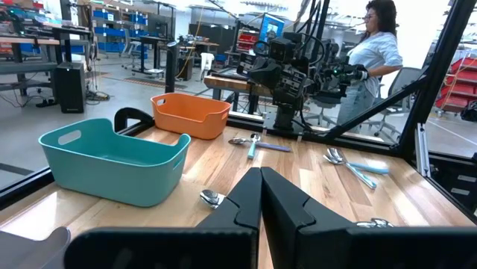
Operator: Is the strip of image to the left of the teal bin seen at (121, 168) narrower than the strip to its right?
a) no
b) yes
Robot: b
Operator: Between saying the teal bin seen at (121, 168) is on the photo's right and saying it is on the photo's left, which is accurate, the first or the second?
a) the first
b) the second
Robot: b
